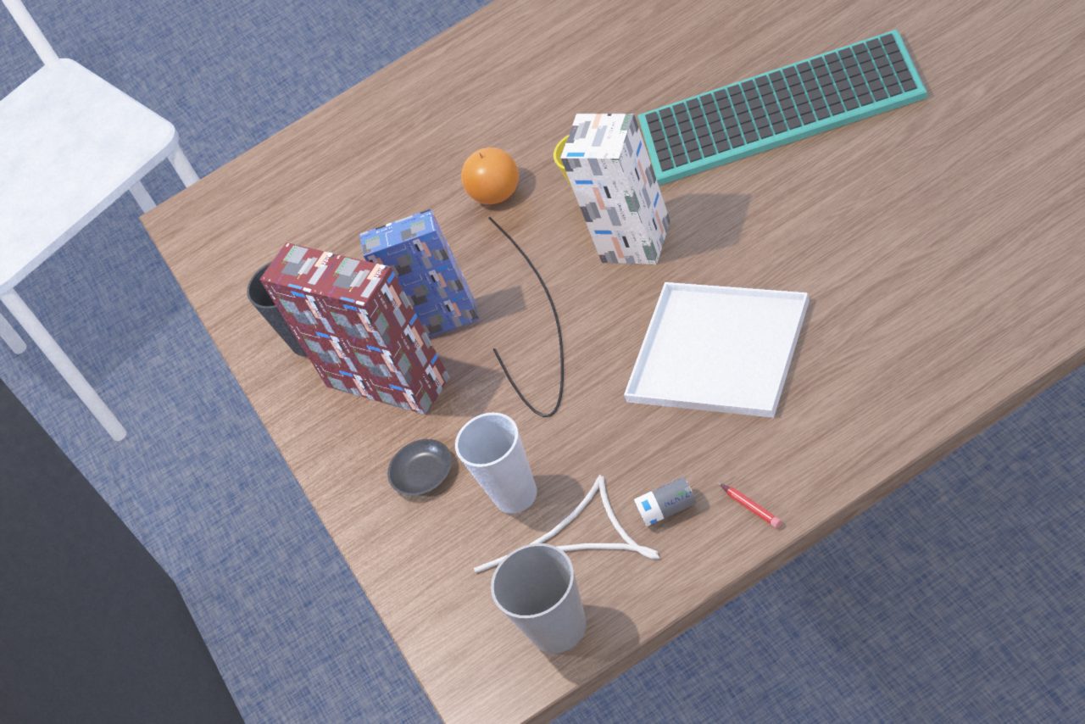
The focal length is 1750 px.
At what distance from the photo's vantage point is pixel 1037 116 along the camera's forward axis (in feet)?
7.082

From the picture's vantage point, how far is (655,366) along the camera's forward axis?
2083 mm

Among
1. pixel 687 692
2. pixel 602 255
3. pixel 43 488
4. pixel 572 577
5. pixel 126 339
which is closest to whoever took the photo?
pixel 572 577

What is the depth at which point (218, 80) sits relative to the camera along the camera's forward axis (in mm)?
3885

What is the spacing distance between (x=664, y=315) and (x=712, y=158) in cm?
25.0

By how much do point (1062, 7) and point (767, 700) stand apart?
3.490 feet

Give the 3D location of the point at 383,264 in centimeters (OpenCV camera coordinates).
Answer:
(-19.1, -11.8, 211.1)

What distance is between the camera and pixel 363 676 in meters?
2.809

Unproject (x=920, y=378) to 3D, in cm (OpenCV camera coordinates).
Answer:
(42.5, 1.9, 196.8)

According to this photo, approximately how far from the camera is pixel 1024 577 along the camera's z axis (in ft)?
8.485

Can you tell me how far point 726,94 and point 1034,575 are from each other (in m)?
0.866

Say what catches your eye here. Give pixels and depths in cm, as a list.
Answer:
- box (616,187): 208.8 cm

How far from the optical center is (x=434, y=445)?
6.873ft

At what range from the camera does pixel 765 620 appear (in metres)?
2.665

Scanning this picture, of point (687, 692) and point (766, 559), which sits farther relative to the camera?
point (687, 692)

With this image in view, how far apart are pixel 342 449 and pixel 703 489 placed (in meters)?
0.465

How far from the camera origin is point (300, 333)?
212.7cm

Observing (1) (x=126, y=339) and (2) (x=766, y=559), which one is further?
(1) (x=126, y=339)
